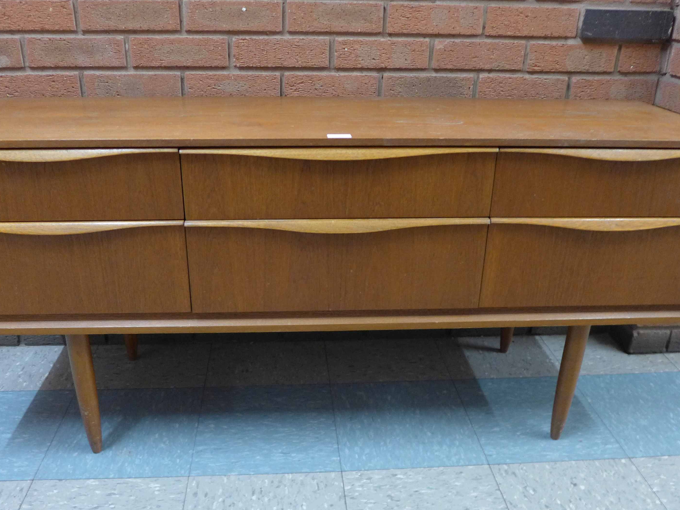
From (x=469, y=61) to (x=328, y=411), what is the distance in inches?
43.8

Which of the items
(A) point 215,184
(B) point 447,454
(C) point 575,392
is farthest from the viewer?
(C) point 575,392

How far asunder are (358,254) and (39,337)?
1274mm

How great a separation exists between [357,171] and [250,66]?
70 cm

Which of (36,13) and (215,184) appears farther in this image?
(36,13)

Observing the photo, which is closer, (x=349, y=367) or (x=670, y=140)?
(x=670, y=140)

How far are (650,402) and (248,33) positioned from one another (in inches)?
63.2

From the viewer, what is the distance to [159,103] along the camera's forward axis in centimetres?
161

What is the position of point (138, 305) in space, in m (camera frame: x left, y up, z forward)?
(0.45, -0.11, 1.35)

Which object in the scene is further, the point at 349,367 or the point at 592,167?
the point at 349,367

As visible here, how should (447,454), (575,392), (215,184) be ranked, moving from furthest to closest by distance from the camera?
(575,392) > (447,454) > (215,184)

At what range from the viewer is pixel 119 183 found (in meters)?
1.24

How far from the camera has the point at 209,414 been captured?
1720mm

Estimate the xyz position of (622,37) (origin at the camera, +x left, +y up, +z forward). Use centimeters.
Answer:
(-84, 65, 183)

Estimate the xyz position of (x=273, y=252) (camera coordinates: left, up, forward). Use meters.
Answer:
(0.15, 0.01, 1.32)

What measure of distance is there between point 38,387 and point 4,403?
101 millimetres

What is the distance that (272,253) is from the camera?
1.32 metres

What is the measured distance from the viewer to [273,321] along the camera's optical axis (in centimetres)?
139

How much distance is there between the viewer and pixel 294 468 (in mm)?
1529

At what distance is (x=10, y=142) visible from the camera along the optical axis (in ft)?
3.90

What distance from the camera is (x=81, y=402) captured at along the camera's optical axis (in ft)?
4.95

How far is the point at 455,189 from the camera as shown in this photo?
1.30 meters

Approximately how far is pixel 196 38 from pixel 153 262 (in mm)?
760
